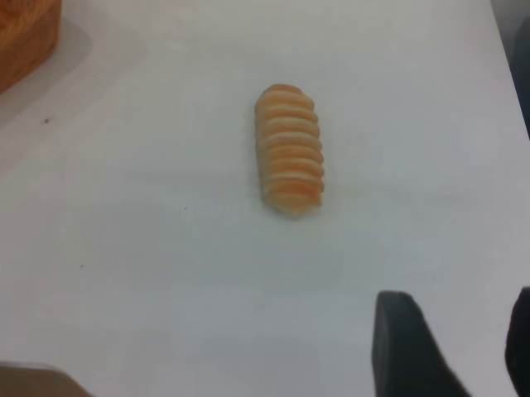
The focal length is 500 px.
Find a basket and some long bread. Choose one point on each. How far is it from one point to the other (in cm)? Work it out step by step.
Basket: at (25, 36), depth ≈ 47.8 cm
Long bread: at (291, 150), depth ≈ 46.1 cm
Difference across the image ≈ 27.1 cm
Depth difference = 47.8 - 46.1 = 1.7 cm
Straight-line distance = sqrt(difference across the image^2 + depth difference^2) = sqrt(27.1^2 + 1.7^2) = 27.2 cm
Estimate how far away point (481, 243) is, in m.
0.473
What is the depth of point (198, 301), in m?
0.427
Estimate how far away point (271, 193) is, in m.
0.450
